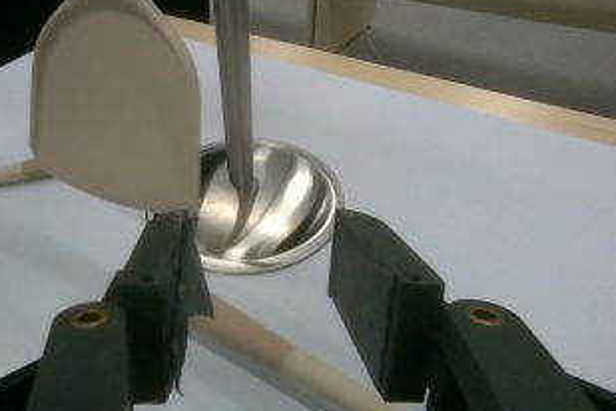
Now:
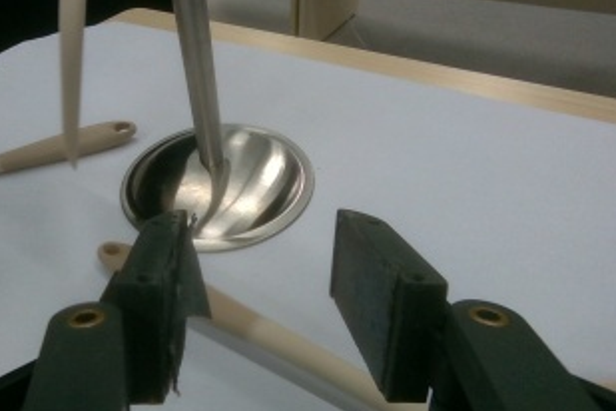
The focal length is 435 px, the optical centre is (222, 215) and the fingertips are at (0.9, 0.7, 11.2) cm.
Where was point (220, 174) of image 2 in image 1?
[247, 193]
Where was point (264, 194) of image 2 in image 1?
[290, 215]
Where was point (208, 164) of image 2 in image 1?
[238, 182]
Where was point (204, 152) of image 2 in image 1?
[234, 169]
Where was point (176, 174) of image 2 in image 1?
[201, 191]
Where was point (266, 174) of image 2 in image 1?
[291, 193]
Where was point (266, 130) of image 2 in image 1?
[291, 147]
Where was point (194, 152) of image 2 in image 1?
[221, 168]
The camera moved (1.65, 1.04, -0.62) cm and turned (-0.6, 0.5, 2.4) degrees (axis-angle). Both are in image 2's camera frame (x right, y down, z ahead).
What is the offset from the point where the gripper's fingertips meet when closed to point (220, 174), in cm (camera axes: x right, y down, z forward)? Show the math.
In image 1: (247, 193)
Lens distortion: small
With the camera's turn undone = (247, 193) rotated by (0.6, -0.5, -2.4) degrees = (242, 187)
Shift in x = 242 - 220 = 22 px
Pixels from centre = 242 - 222 = 20 px
Depth = (focal length * move right - pixels from centre * move ahead) / shift = (435 * 1.65 - 20 * (-0.62)) / 22 = (717.75 - (-12.4)) / 22 = 730.15 / 22 = 33.2 cm
Right of the camera = (x - centre x) * depth / focal length = (220 - 222) * 33.2 / 435 = -0.2 cm
Down from the camera = (y - centre y) * depth / focal length = (174 - 215) * 33.2 / 435 = -3.1 cm
Offset = (right, down, depth) - fingertips = (-0.2, -3.1, 33.2) - (0.9, 0.7, 11.2) = (-1.1, -3.8, 22.0) cm
Between the fingers? no
